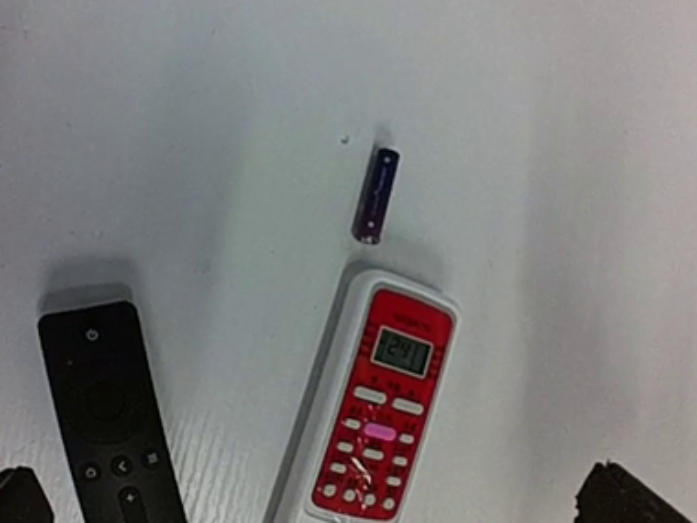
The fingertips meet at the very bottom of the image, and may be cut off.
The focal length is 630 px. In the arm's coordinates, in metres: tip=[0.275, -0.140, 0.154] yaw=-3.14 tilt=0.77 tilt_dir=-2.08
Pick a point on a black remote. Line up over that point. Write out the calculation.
Black remote: at (94, 345)
Spot straight below the gripper: (150, 408)
Gap right in the picture ≈ -0.021 m
Gap up in the picture ≈ 0.023 m
Picture right, in the arm's axes = (cos(yaw), sin(yaw)) = (cos(-3.14), sin(-3.14)) = (-1.000, -0.002)
Picture up, in the arm's axes = (-sin(yaw), cos(yaw)) = (0.002, -1.000)
Move = gap right × picture right + gap up × picture up = -0.021 × (-1.000, -0.002) + 0.023 × (0.002, -1.000) = (0.021, -0.023) m
Goal = tip + move = (0.275, -0.140) + (0.021, -0.023) = (0.296, -0.163) m
Distance to move = √(0.021² + (-0.023)²) = 0.031 m
Already lined up (within 0.02 m)? 0.031 ≥ 0.02, so no
